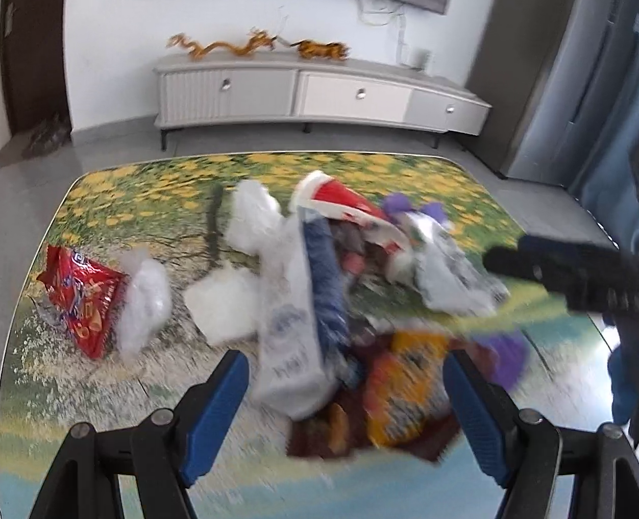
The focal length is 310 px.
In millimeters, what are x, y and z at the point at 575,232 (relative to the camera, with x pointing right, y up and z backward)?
(1482, 170, -1368)

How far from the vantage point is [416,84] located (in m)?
1.366

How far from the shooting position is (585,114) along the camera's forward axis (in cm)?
127.2

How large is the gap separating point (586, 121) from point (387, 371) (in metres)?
2.241

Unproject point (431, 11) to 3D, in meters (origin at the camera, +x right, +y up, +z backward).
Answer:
(0.572, 1.379, -1.239)

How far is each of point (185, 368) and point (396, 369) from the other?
0.452 ft

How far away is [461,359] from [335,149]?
146.5 centimetres

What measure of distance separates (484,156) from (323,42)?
3.845ft

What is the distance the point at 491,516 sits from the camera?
128 mm

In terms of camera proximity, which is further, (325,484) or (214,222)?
(214,222)

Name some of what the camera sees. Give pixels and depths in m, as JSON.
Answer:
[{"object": "orange packet", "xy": [402, 390], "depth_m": 0.129}, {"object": "white wrapper", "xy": [290, 334], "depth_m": 0.173}, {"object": "red snack bag", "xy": [80, 298], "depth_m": 0.183}]

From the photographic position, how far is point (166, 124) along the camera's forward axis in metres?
1.180

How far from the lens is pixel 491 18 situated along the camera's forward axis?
1.312 metres

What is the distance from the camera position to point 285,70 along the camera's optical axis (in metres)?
1.167

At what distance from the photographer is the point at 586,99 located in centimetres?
118.3

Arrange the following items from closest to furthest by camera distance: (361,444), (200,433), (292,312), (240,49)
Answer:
(200,433) → (361,444) → (292,312) → (240,49)

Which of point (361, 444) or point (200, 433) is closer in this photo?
point (200, 433)

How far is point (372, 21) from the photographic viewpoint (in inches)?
51.30
